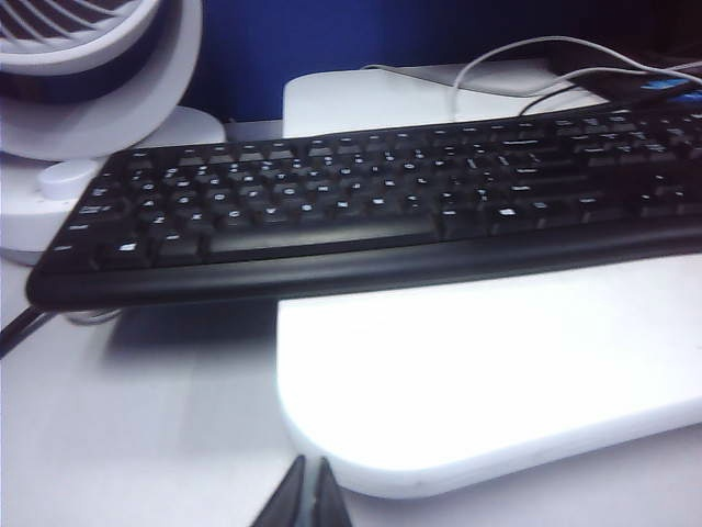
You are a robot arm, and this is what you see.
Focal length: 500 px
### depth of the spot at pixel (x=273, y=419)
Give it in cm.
around 24 centimeters

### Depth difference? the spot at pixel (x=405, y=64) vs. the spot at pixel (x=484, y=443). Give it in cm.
around 38 centimeters

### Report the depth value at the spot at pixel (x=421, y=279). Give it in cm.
around 23 centimeters

